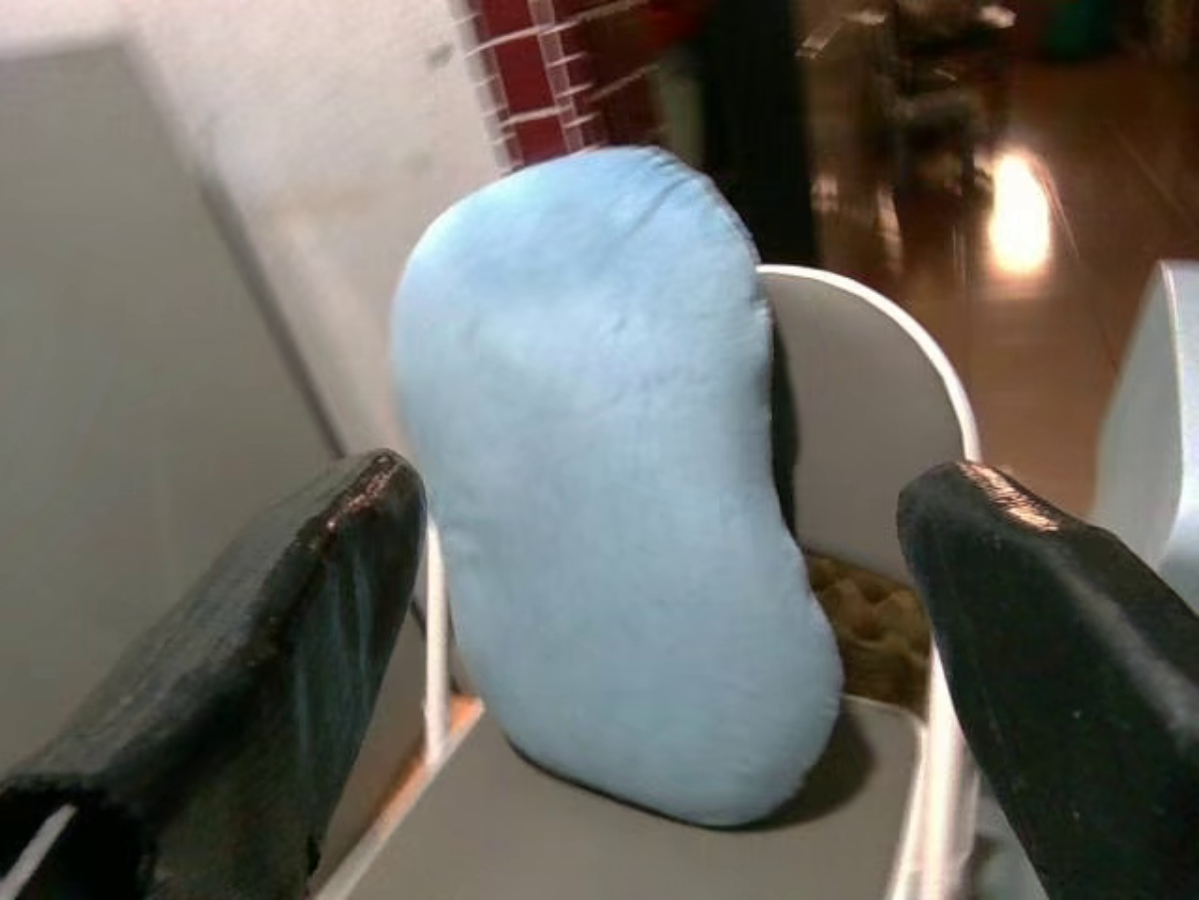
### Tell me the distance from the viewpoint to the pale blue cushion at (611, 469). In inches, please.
18.9 in.

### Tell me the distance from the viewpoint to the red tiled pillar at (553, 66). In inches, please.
20.3 in.

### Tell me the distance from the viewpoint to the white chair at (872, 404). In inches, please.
18.6 in.

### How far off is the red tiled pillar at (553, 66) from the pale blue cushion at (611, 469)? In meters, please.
0.281 m.

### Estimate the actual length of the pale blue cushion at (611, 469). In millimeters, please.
455 mm.

